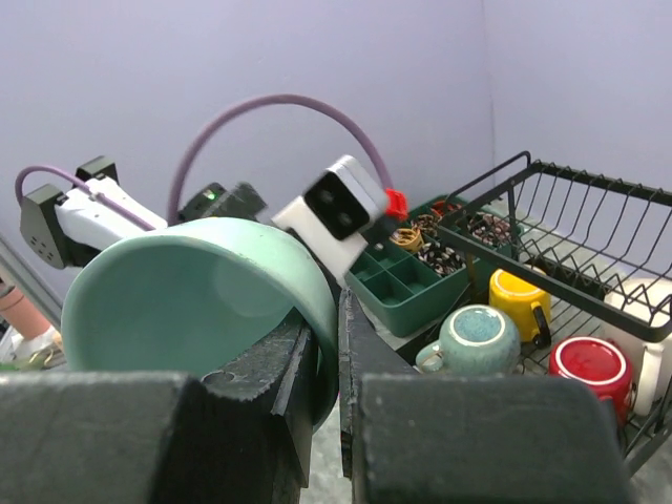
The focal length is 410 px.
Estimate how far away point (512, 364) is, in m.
0.54
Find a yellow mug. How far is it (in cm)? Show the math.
Pixel: (520, 305)
Opposite edges: (489, 294), (549, 325)
Size in the image = √((549 − 489)² + (325 − 294)²) = 68 px
Physical size ≈ 9.0 cm
Distance from the camera = focal length × physical size ÷ size in the image = 410 × 9.0 ÷ 68 = 54.3 cm
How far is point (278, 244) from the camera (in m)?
0.13
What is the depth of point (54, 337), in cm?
101.3
